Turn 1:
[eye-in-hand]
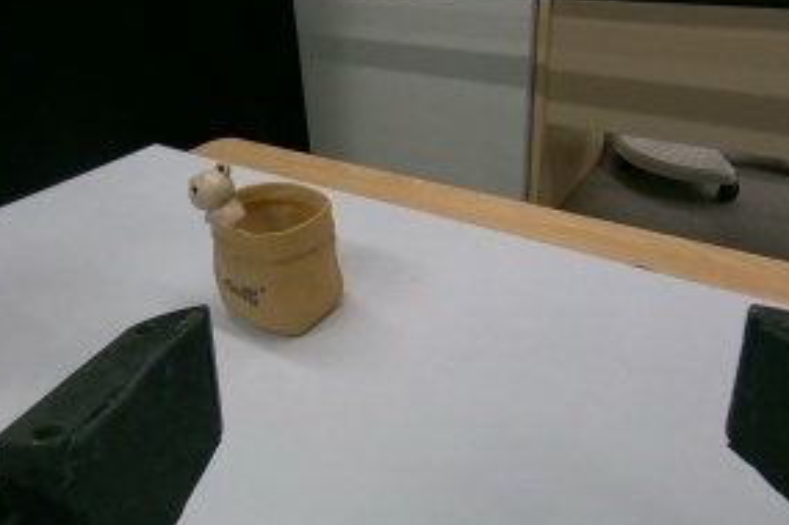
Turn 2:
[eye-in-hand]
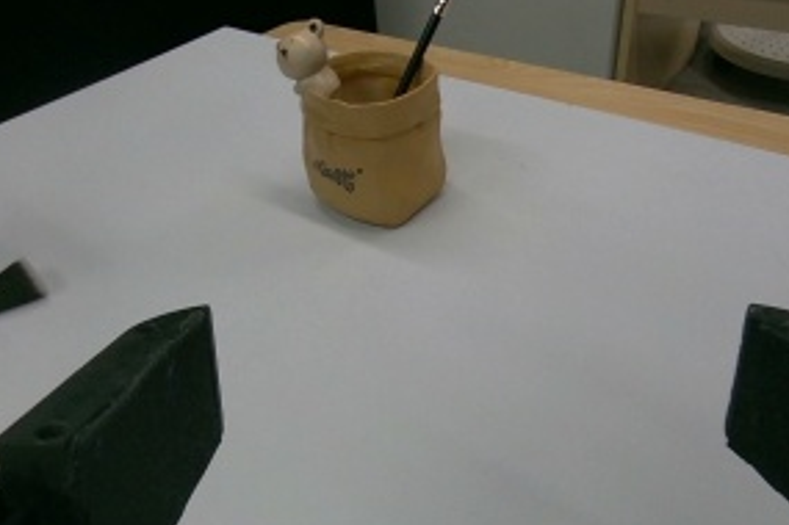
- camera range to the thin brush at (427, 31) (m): 0.332
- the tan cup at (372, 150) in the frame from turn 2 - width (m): 0.075
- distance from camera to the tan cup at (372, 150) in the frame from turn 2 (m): 0.315
